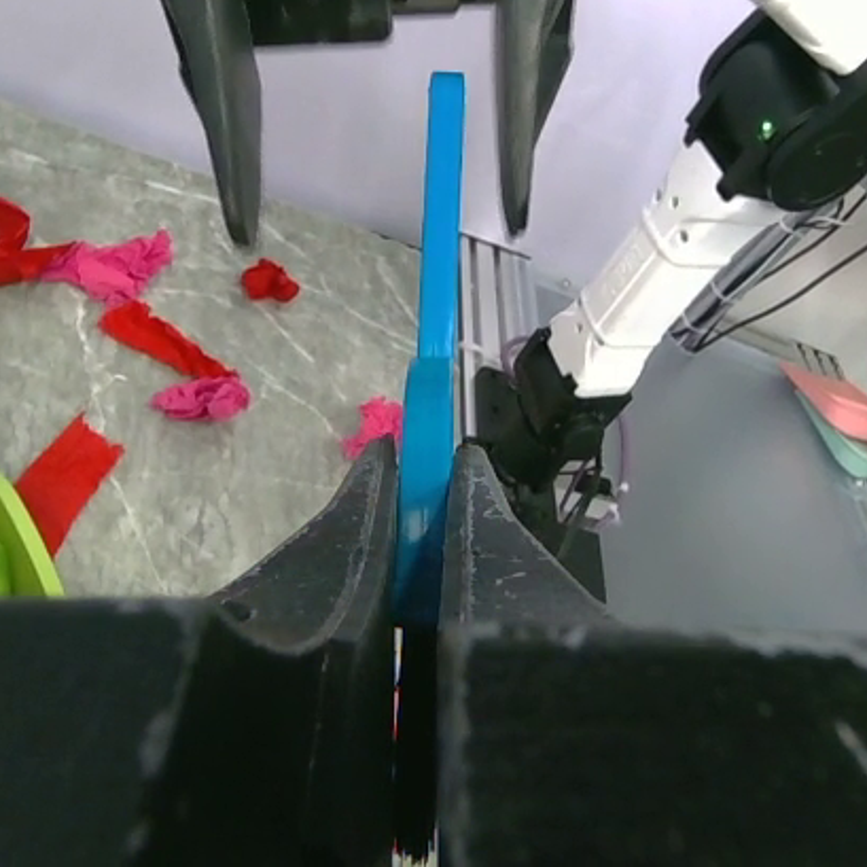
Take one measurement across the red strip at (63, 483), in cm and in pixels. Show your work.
Physical size: about 4.4 cm
Endpoints: (32, 462), (88, 500)
Size in the image = sqrt((88 - 32)^2 + (500 - 462)^2) = 68 px
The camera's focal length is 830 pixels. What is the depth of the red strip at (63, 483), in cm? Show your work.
Depth = focal length * physical size / size in the image = 830 * 4.4 / 68 = 53.7 cm
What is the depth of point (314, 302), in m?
0.746
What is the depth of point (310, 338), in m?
0.717
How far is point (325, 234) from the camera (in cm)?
81.0
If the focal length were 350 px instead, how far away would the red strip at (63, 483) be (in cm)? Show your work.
Depth = focal length * physical size / size in the image = 350 * 4.4 / 68 = 22.6 cm
